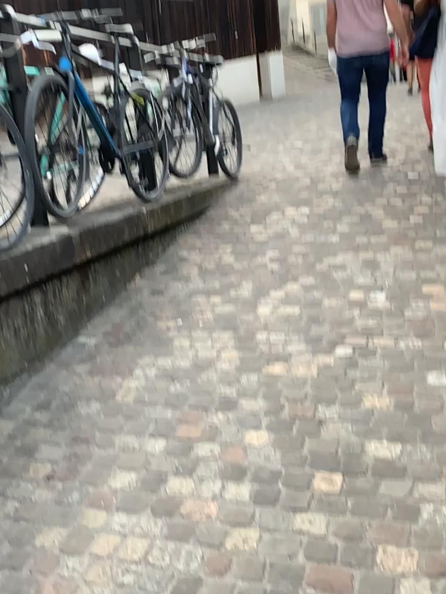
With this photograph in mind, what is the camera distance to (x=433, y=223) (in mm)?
4708

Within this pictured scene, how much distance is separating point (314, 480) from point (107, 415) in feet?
2.81

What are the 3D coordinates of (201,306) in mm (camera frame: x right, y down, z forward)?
(-103, 45, 3811)

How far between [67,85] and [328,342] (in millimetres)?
1793

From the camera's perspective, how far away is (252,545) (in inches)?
85.9

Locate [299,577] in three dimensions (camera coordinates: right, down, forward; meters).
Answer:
(0.19, 0.71, 2.06)

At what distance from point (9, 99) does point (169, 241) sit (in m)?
1.86

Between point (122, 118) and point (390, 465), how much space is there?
9.82 feet

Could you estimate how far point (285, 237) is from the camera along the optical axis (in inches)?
185

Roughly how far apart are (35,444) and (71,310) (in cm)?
102

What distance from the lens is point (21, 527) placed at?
2.34 metres

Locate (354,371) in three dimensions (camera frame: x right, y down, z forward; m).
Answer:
(0.50, 0.28, 3.03)

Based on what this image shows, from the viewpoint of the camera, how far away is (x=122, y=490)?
2458 millimetres

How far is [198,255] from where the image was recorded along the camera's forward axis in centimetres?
454

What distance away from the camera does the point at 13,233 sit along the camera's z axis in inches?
124

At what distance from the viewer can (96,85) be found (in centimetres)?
425

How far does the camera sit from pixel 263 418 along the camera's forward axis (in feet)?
9.10
